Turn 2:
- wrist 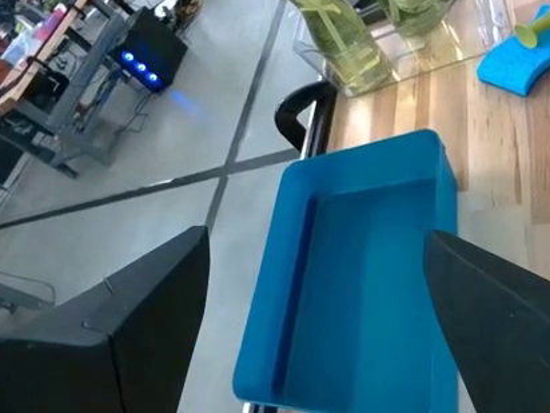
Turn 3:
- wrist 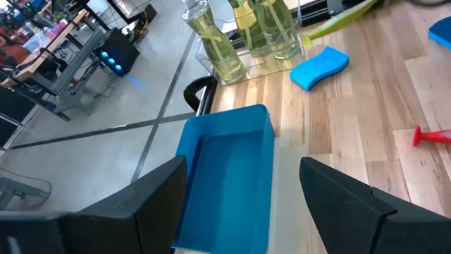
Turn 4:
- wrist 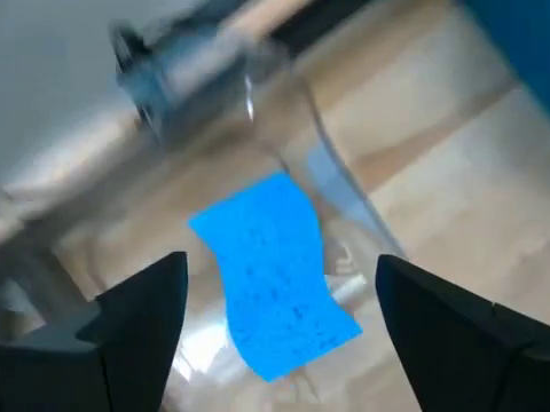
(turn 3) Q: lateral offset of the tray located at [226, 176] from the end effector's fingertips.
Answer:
Left: 12 mm.
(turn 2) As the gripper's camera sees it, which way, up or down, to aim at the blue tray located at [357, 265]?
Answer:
Down.
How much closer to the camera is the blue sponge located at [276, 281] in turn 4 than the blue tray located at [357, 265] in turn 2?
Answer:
256 mm.
